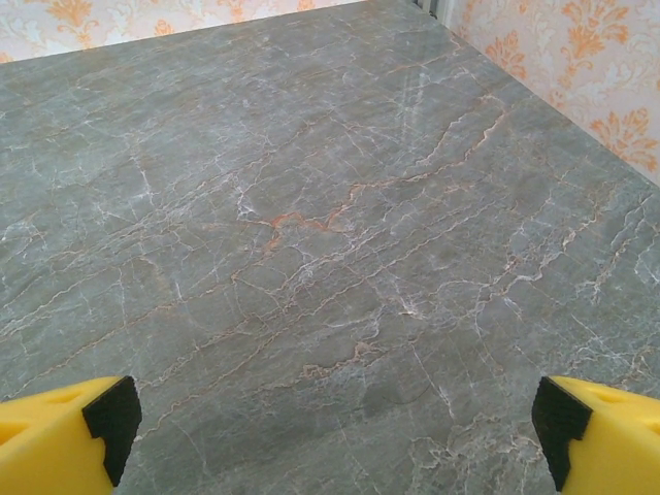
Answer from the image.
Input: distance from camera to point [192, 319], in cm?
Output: 17.8
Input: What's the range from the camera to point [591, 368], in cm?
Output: 16.0
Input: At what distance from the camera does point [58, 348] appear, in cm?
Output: 17.0
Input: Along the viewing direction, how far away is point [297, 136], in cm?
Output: 26.2
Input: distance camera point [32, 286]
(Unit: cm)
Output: 19.0
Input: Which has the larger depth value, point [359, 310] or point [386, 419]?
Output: point [359, 310]
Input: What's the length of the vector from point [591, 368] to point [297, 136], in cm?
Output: 20.2
